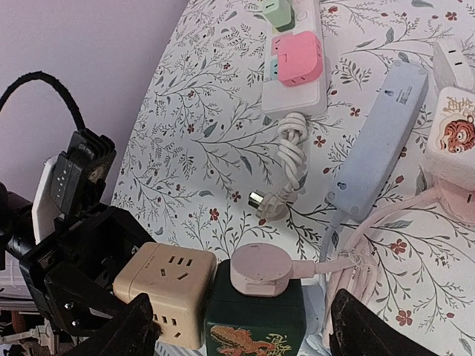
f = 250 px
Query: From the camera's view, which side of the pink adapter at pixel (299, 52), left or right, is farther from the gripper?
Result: right
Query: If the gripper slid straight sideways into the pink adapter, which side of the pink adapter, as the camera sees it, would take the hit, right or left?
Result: left
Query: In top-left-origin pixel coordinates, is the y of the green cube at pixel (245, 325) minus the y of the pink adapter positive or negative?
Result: positive
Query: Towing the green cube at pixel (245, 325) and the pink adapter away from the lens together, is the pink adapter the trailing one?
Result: no
